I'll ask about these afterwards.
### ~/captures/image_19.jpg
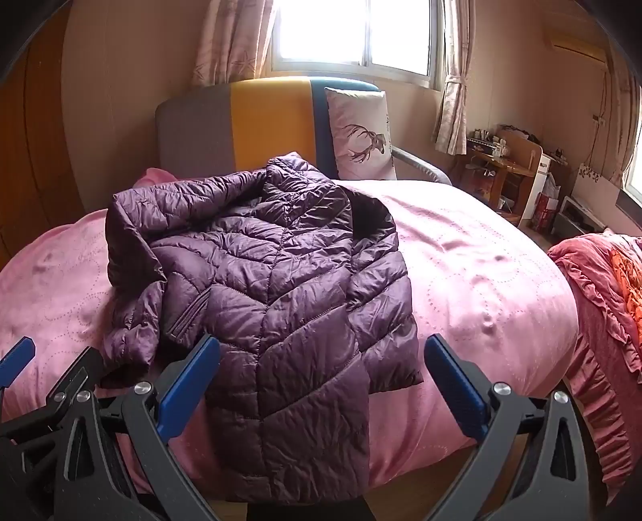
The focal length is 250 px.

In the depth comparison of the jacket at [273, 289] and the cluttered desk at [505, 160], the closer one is the jacket.
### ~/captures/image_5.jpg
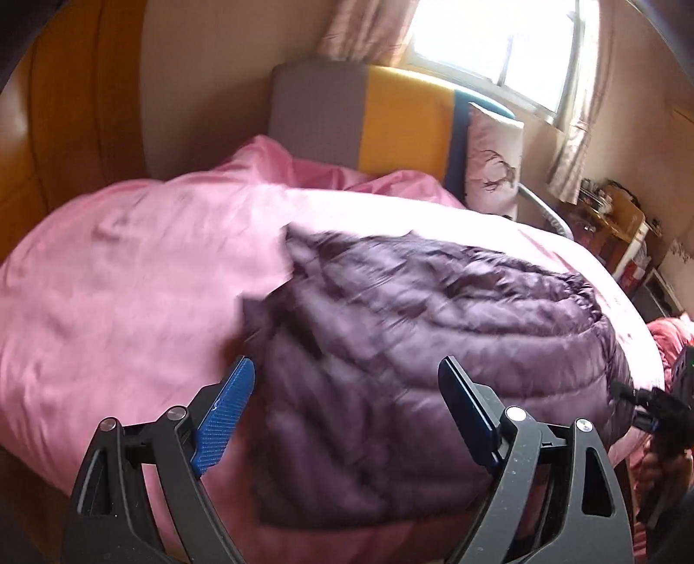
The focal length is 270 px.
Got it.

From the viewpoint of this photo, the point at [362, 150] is 96.5 cm away.
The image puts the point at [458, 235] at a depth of 44.7 cm.
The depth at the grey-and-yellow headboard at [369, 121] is 90.6 cm.
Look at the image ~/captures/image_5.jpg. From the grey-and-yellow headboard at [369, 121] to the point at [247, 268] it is 89.5 cm.
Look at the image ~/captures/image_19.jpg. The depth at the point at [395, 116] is 134.3 cm.
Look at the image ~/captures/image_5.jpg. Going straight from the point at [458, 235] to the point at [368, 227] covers 16.9 cm.
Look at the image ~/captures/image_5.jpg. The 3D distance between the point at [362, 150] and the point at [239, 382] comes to 105.5 cm.
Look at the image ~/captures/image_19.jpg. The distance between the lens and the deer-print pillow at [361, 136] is 99.8 cm.
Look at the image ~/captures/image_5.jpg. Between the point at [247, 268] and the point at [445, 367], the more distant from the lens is the point at [247, 268].
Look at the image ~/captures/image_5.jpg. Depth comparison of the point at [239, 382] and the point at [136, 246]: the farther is the point at [136, 246].
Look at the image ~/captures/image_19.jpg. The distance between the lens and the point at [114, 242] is 20.1 cm.
